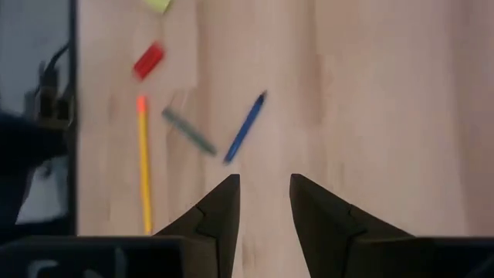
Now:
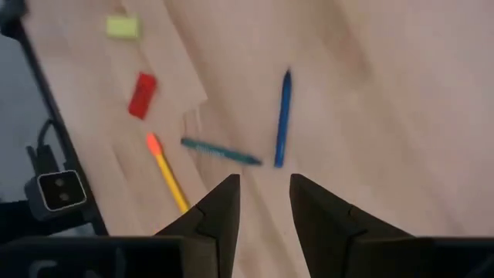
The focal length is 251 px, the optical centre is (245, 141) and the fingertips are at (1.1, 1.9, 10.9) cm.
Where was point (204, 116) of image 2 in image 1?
[190, 99]
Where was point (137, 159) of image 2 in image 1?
[124, 110]
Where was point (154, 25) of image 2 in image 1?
[180, 10]
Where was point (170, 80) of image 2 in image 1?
[176, 59]
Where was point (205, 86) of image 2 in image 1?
[199, 76]
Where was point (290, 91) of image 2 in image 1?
[259, 108]
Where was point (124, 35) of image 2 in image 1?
[155, 6]
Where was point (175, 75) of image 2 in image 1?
[180, 57]
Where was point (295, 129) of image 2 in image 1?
[251, 137]
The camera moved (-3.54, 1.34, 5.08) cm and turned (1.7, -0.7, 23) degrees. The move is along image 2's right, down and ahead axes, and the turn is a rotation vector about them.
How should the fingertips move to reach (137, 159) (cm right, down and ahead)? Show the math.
In image 1: (124, 110)
Lens distortion: small
With the camera's turn undone = (124, 110) rotated by (-1.7, 0.7, -23) degrees = (127, 166)
Shift in x = 127 - 137 = -10 px
Pixels from centre = 127 - 245 = -118 px
Depth = (focal length * move right - pixels from centre * move ahead) / shift = (251 * (-3.54) - (-118) * 5.08) / (-10) = (-888.54 - (-599.44)) / (-10) = -289.1 / (-10) = 28.9 cm
Right of the camera = (x - centre x) * depth / focal length = (137 - 245) * 28.9 / 251 = -12.4 cm
Down from the camera = (y - centre y) * depth / focal length = (159 - 141) * 28.9 / 251 = 2.1 cm
Offset = (right, down, depth) - fingertips = (-12.4, 2.1, 28.9) - (1.1, 1.9, 10.9) = (-13.5, 0.2, 18.0) cm
Between the fingers? no
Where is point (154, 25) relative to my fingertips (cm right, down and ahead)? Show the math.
In image 1: (180, 10)
Lens distortion: small
With the camera's turn undone = (180, 10) rotated by (-1.7, 0.7, -23) degrees = (140, 54)
Shift in y = 54 - 25 = 29 px
Pixels from centre = 54 - 141 = -87 px
Depth = (focal length * move down - pixels from centre * move ahead) / shift = (251 * 1.34 - (-87) * 5.08) / 29 = (336.34 - (-441.96)) / 29 = 778.3 / 29 = 26.8 cm
Right of the camera = (x - centre x) * depth / focal length = (154 - 245) * 26.8 / 251 = -9.7 cm
Down from the camera = (y - centre y) * depth / focal length = (25 - 141) * 26.8 / 251 = -12.4 cm
Offset = (right, down, depth) - fingertips = (-9.7, -12.4, 26.8) - (1.1, 1.9, 10.9) = (-10.8, -14.3, 15.9) cm
Between the fingers? no
